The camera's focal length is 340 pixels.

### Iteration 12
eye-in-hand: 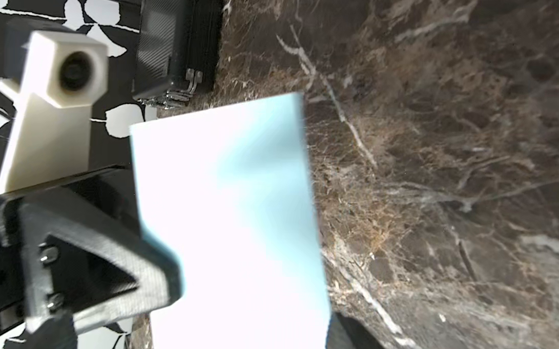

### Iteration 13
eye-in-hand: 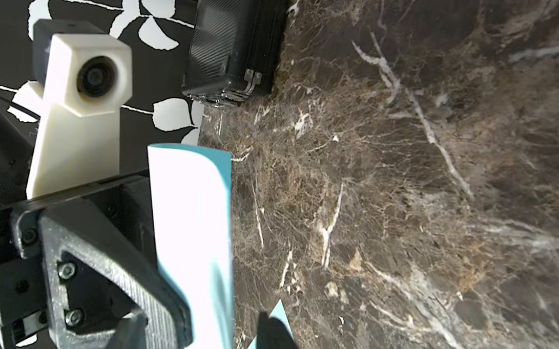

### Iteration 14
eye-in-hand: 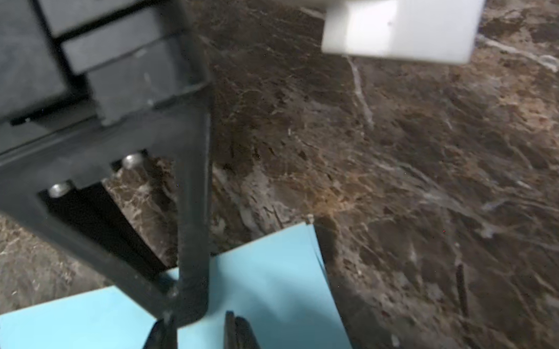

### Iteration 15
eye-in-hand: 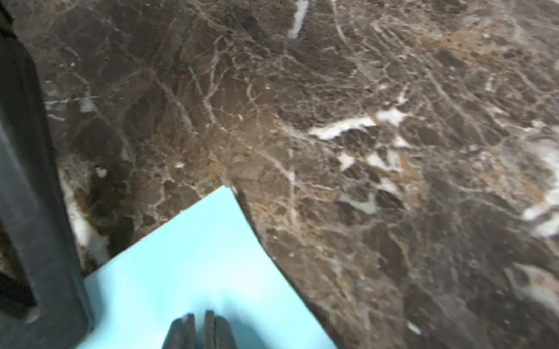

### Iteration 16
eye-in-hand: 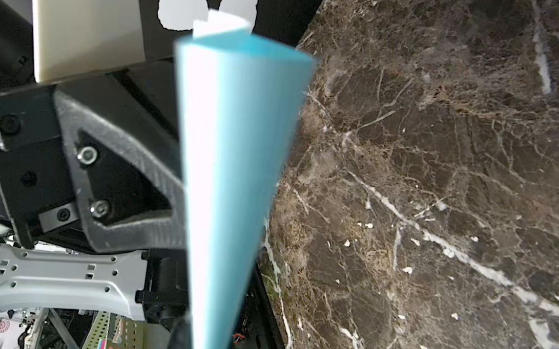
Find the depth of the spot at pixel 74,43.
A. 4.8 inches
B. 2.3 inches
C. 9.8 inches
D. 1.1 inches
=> A
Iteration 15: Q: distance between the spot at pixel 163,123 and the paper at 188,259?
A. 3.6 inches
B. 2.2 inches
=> B
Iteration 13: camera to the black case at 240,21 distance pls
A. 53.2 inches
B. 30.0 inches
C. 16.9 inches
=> C
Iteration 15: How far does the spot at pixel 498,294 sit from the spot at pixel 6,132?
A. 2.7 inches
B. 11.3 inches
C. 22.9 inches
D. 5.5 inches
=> D
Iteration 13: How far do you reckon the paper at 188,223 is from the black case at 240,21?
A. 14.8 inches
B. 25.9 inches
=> A
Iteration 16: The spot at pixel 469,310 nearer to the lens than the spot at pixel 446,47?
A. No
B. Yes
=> B
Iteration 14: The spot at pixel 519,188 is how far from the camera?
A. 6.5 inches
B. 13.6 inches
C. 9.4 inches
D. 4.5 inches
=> A
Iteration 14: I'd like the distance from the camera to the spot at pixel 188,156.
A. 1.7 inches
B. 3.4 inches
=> B
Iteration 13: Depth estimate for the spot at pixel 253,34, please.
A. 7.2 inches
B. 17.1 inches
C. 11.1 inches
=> B
